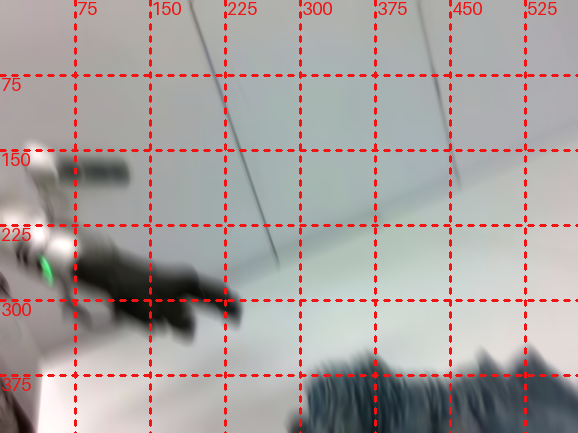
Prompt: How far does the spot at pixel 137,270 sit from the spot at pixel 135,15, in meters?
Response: 0.472

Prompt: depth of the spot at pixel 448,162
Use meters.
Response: 1.048

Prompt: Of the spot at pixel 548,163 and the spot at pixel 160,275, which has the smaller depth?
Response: spot at pixel 160,275

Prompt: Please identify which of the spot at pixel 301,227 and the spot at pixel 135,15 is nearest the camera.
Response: spot at pixel 135,15

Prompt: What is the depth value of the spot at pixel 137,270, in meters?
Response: 0.490

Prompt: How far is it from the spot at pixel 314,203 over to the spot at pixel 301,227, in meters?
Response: 0.046

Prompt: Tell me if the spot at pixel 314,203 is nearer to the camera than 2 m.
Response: Yes.

